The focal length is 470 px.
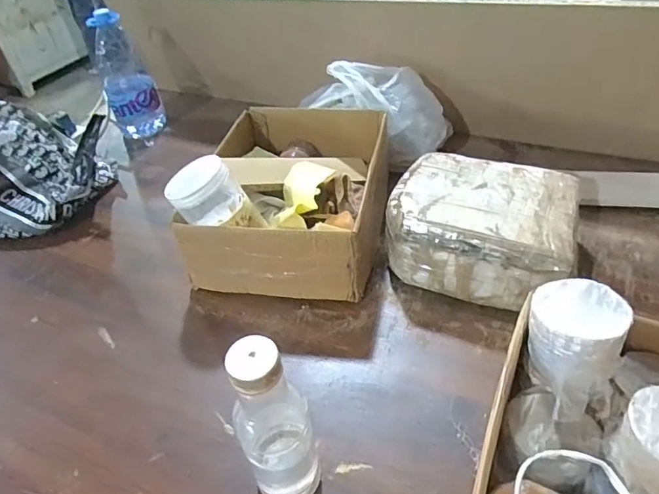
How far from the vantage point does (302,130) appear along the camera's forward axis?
815mm

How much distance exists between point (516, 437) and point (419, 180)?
1.185 ft

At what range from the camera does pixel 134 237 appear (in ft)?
2.510

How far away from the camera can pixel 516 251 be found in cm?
54.1

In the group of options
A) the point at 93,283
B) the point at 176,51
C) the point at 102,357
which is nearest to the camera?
the point at 102,357

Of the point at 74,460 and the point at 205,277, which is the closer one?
the point at 74,460

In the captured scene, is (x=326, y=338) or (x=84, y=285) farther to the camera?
(x=84, y=285)

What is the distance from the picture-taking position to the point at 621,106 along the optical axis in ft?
2.438

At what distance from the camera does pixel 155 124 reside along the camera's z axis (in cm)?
98.1

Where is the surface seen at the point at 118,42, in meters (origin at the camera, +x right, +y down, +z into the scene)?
(-0.405, -0.392, 0.897)

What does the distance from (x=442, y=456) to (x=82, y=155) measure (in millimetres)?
699

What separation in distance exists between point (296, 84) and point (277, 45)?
0.314 feet

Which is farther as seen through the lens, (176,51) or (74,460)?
(176,51)

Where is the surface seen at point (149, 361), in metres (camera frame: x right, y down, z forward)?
(-0.229, 0.145, 0.595)

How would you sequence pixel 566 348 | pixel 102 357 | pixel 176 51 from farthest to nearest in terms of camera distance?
pixel 176 51
pixel 102 357
pixel 566 348

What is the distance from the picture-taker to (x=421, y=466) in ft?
1.567

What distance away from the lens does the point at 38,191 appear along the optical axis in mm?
769

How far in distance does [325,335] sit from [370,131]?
0.362 meters

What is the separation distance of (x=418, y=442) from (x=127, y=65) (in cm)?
88.5

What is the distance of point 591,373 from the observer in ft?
1.303

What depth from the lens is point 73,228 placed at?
0.781 m

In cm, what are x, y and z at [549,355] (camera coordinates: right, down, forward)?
(19.2, 9.4, 41.2)

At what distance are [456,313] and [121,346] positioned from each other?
440 millimetres
